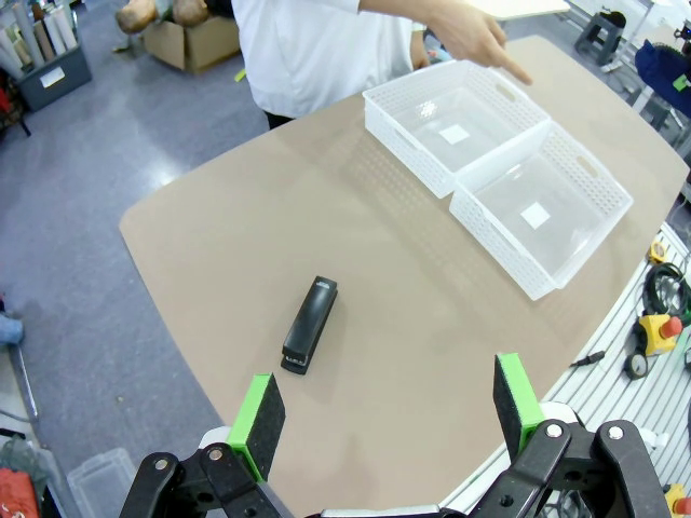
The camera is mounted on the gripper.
one word, left or right: which side of the stapler is the baskets at (540,210) on in the picture? Answer: right
If the robot picked up the baskets at (540,210) and carried it over to the stapler, would it move up or down in the image? Answer: down
Based on the image, is the stapler less than 2.8in across? Answer: yep
